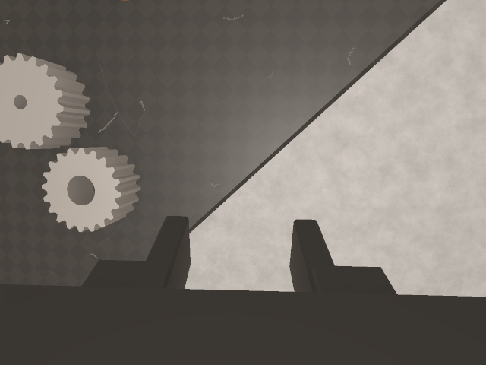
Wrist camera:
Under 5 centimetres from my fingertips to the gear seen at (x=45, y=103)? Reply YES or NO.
NO.
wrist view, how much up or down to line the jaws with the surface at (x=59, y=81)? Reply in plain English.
In the wrist camera image, the vertical offset of the surface at (x=59, y=81) from the gripper's pointing line is 5.4 centimetres up.
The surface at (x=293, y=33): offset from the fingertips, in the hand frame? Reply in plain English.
In the end effector's own frame, reaching the surface at (x=293, y=33) takes a move of 2.5 centimetres right, 7.6 centimetres up and 7.0 centimetres forward.
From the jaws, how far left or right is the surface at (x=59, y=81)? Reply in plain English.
For the fingers to line up with the surface at (x=59, y=81), the hand should shift 8.9 centimetres left.
